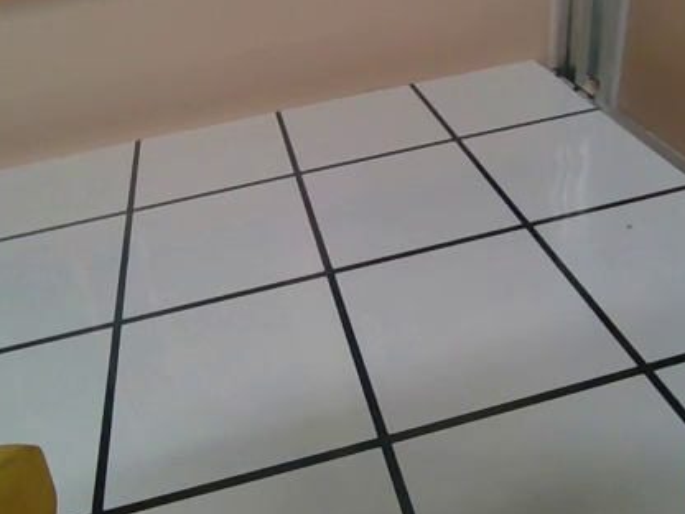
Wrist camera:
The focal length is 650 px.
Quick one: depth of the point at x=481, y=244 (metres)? 0.311
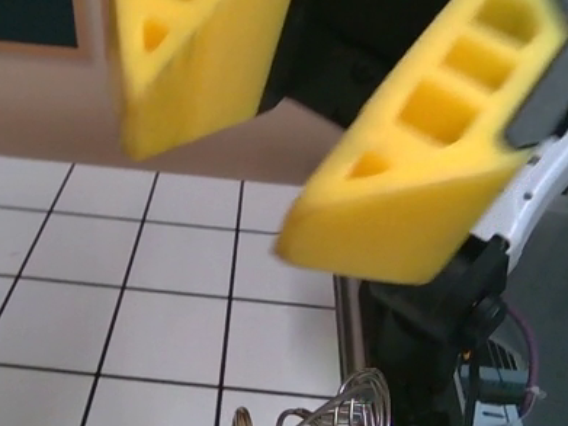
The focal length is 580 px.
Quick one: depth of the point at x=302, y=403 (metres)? 0.446
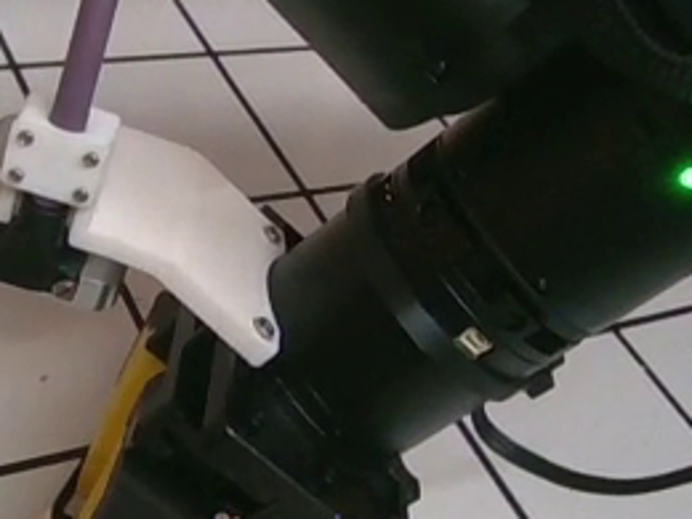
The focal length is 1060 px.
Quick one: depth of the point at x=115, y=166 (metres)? 0.232
